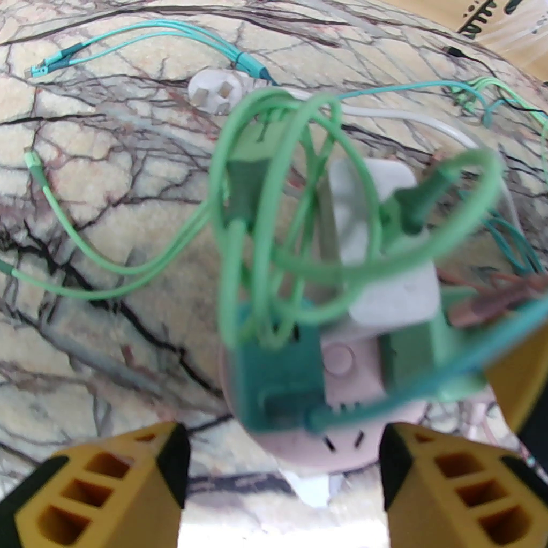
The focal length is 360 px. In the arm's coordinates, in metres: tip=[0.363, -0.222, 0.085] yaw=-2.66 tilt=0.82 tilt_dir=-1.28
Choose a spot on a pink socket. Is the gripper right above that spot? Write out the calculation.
Pink socket: pixel (351, 364)
Where the gripper would land: (269, 429)
Offset right in the image ≈ 0.045 m
Offset up in the image ≈ 0.021 m
Image right, in the arm's axes = (cos(yaw), sin(yaw)) = (cos(-2.66), sin(-2.66)) = (-0.886, -0.463)
Image up, in the arm's axes = (-sin(yaw), cos(yaw)) = (0.463, -0.886)
Move = offset right × image right + offset up × image up = 0.045 × (-0.886, -0.463) + 0.021 × (0.463, -0.886) = (-0.030, -0.039) m
New position = tip + move = (0.363, -0.222) + (-0.030, -0.039) = (0.333, -0.261) m
Distance to move = √((-0.030)² + (-0.039)²) = 0.049 m
Lined up (within 0.02 m)? 0.049 ≥ 0.02, so no
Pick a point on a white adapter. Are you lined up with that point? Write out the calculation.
White adapter: pixel (404, 300)
Where the gripper would land: (269, 429)
Offset right in the image ≈ 0.036 m
Offset up in the image ≈ 0.036 m
Image right, in the arm's axes = (cos(yaw), sin(yaw)) = (cos(-2.66), sin(-2.66)) = (-0.886, -0.463)
Image up, in the arm's axes = (-sin(yaw), cos(yaw)) = (0.463, -0.886)
Move = offset right × image right + offset up × image up = 0.036 × (-0.886, -0.463) + 0.036 × (0.463, -0.886) = (-0.015, -0.049) m
New position = tip + move = (0.363, -0.222) + (-0.015, -0.049) = (0.348, -0.271) m
Distance to move = √((-0.015)² + (-0.049)²) = 0.051 m
Lined up (within 0.02 m)? 0.051 ≥ 0.02, so no
